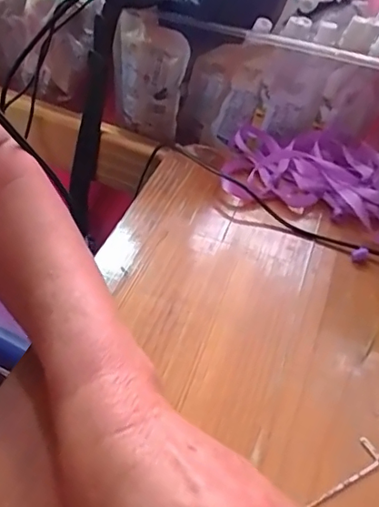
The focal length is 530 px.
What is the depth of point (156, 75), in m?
0.548
